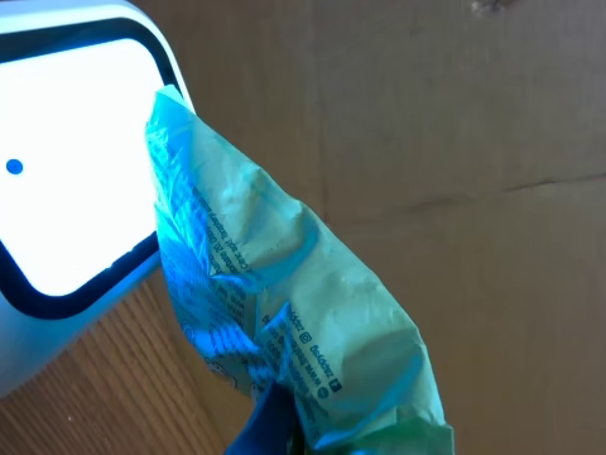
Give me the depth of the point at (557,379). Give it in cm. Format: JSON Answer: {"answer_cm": 27.1}
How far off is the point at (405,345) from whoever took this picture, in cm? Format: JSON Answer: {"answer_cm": 7.4}
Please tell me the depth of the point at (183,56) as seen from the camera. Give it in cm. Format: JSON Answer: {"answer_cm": 22.0}
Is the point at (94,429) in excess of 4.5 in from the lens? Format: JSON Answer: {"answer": true}
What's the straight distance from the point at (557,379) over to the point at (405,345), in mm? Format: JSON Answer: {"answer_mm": 265}
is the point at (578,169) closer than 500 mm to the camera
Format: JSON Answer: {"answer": true}
